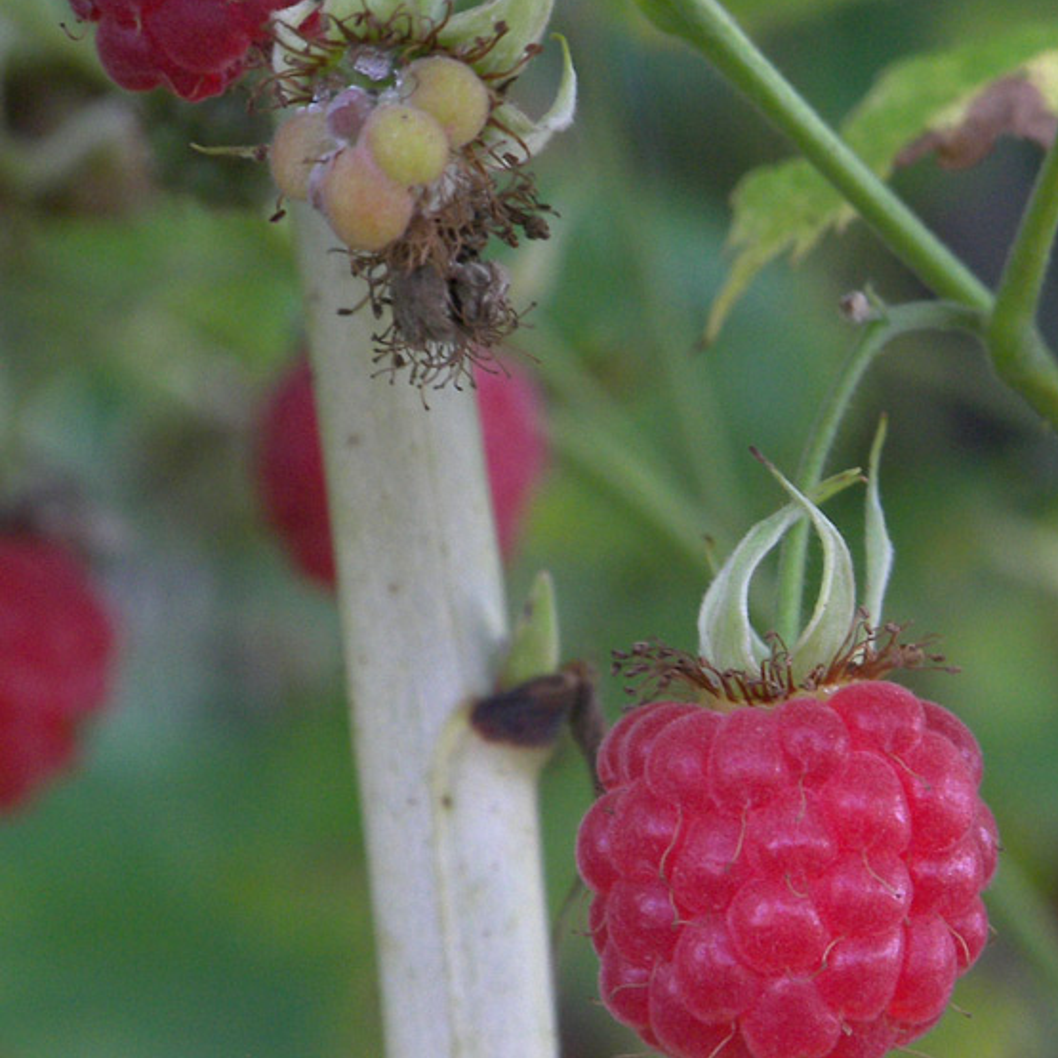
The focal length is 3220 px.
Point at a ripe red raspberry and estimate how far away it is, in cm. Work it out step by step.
Pixel: (786, 875)
Endpoints: (603, 963), (976, 788)
Size in the image = sqrt((976 - 603)^2 + (963 - 788)^2) = 412 px
Actual size: about 1.7 cm
Depth = focal length * actual size / size in the image = 3220 * 1.7 / 412 = 13.3 cm
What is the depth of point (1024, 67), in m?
0.174
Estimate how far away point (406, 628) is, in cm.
14.8
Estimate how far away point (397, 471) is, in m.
0.147
